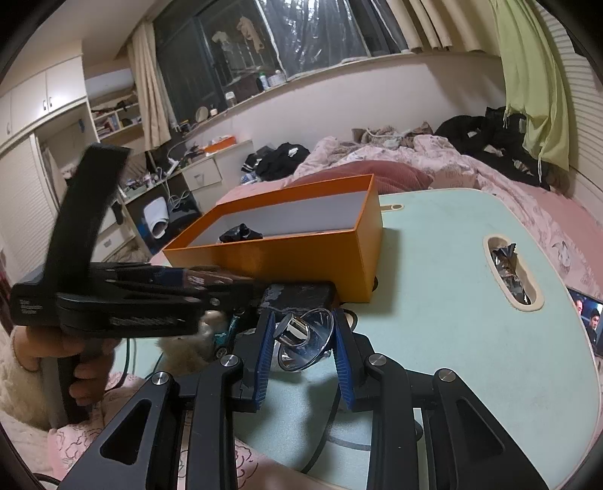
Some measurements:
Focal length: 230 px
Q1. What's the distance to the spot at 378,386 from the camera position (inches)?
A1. 2.6 in

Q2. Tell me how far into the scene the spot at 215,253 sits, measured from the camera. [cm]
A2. 24.9 cm

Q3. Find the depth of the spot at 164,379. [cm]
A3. 6.4 cm

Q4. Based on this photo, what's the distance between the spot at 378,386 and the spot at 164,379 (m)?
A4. 0.074 m

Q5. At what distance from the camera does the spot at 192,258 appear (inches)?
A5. 11.1 in

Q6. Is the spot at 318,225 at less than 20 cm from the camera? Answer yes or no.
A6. no

